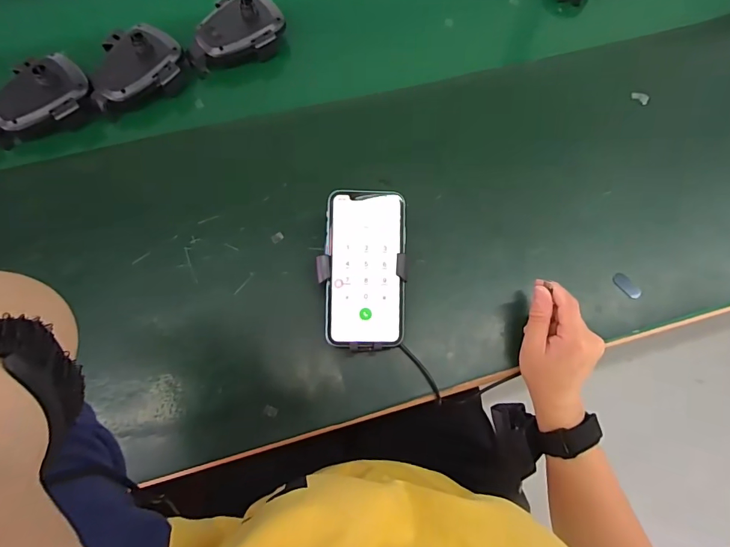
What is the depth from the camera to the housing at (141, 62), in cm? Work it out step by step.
Edges: (90, 81), (178, 43)
Real size across the line of sight ~ 10.9 cm
Size in pixels = sqrt((178 - 90)**2 + (81 - 43)**2) = 96 px
Focal length ~ 420 px
Distance from the camera = focal length * real size / size in pixels = 420 * 10.9 / 96 = 47.7 cm
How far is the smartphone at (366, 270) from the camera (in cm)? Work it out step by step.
Edges: (360, 190), (360, 350)
Real size across the line of sight ~ 16.0 cm
Size in pixels = 350 - 190 = 160 px
Distance from the camera = focal length * real size / size in pixels = 420 * 16.0 / 160 = 42.0 cm
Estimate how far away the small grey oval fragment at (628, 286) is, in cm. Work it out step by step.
Edges: (614, 274), (638, 298)
Real size across the line of sight ~ 3.7 cm
Size in pixels = sqrt((638 - 614)**2 + (298 - 274)**2) = 34 px
Distance from the camera = focal length * real size / size in pixels = 420 * 3.7 / 34 = 45.7 cm
